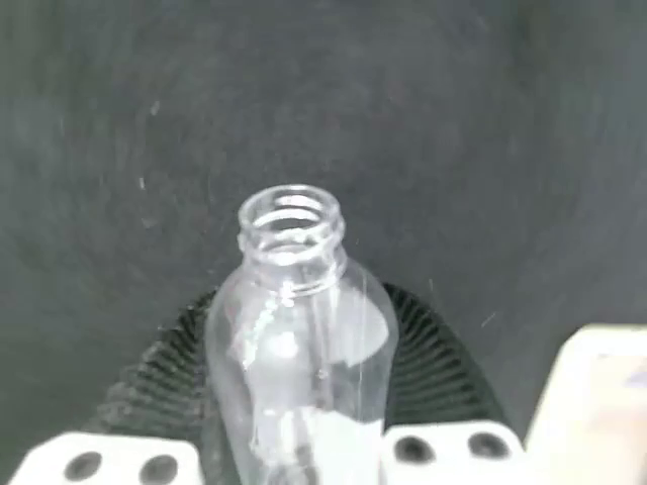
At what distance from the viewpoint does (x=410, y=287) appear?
0.557 ft

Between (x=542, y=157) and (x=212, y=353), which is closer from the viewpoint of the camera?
(x=212, y=353)

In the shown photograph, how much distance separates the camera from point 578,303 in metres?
0.189

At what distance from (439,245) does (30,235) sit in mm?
133

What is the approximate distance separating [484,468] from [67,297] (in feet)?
0.415

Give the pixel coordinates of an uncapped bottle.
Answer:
(294,254)

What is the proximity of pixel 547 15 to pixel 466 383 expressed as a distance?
12.6 cm

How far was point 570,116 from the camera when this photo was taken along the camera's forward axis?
16.3 cm

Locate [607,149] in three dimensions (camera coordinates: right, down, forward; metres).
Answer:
(0.107, -0.033, 0.171)

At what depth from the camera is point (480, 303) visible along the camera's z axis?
0.586 ft

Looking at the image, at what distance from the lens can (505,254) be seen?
0.572 feet

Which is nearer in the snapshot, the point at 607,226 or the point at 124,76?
the point at 124,76

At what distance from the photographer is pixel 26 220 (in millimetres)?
133

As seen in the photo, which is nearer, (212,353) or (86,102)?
(212,353)

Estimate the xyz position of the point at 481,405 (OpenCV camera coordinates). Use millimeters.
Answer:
(31, 32, 87)

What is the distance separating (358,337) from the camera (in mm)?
117

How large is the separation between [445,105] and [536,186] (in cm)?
4.8

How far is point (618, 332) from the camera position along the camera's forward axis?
0.199 m
